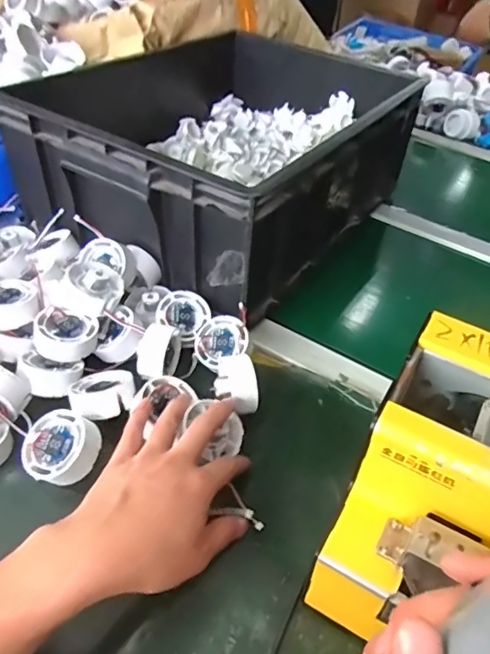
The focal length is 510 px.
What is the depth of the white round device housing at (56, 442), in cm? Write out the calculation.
Endpoints: (21, 447), (101, 447)
True span ~ 6.4 cm
Span in pixels = 101 - 21 = 80 px
Distance = focal length * true span / span in pixels = 510 * 6.4 / 80 = 40.8 cm
